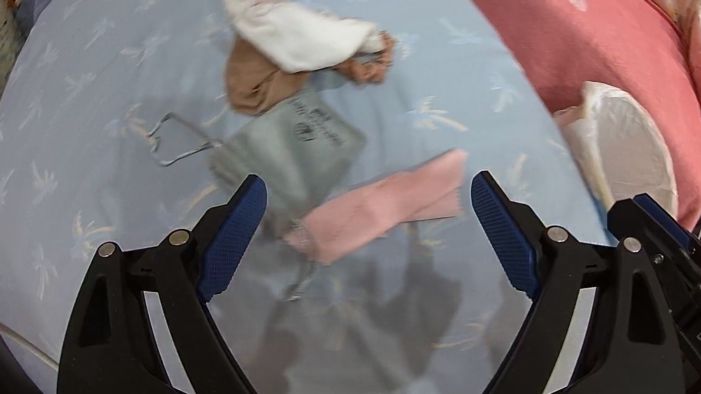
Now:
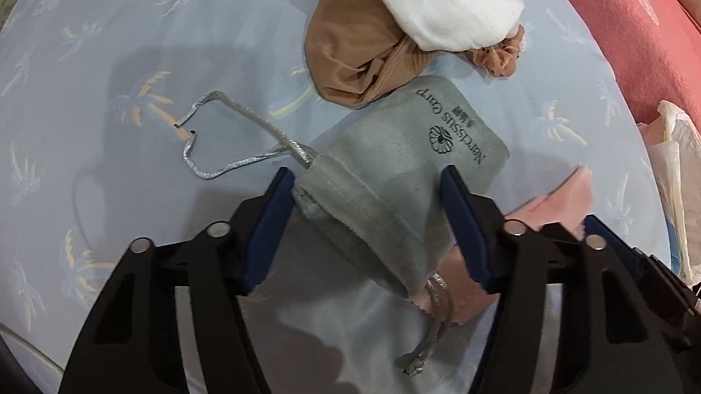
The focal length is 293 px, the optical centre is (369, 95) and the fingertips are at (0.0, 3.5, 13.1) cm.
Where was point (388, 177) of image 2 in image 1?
[266, 158]
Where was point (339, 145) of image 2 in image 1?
[235, 138]
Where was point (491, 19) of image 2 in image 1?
[337, 43]
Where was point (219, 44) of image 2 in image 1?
[171, 83]
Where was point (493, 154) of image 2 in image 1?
[351, 140]
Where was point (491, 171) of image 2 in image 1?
[350, 153]
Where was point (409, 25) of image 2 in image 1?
[275, 58]
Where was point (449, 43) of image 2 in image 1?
[306, 65]
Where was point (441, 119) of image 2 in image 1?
[304, 117]
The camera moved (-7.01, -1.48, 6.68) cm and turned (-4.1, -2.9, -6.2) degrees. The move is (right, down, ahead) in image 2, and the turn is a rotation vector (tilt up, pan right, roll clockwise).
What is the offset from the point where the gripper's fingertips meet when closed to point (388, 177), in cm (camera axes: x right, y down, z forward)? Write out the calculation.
In image 1: (266, 158)
Lens distortion: too large to triangulate
Estimated depth ≈ 11.5 cm
Right of the camera = (x − centre x) × depth / focal length = (388 − 369) × 11.5 / 293 = 0.7 cm
Down from the camera = (y − centre y) × depth / focal length = (177 − 95) × 11.5 / 293 = 3.2 cm
From the fingertips = (right, down, depth) − fingertips = (0.7, 3.2, 11.5) − (0.0, 3.5, 13.1) = (0.7, -0.3, -1.6) cm
Between the fingers? yes
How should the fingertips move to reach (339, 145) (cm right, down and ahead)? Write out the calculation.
In image 1: (235, 138)
Lens distortion: too large to triangulate
Estimated depth ≈ 12.0 cm
Right of the camera = (x − centre x) × depth / focal length = (339 − 369) × 12.0 / 293 = -1.2 cm
Down from the camera = (y − centre y) × depth / focal length = (145 − 95) × 12.0 / 293 = 2.0 cm
From the fingertips = (right, down, depth) − fingertips = (-1.2, 2.0, 12.0) − (0.0, 3.5, 13.1) = (-1.2, -1.5, -1.1) cm
Between the fingers? maybe
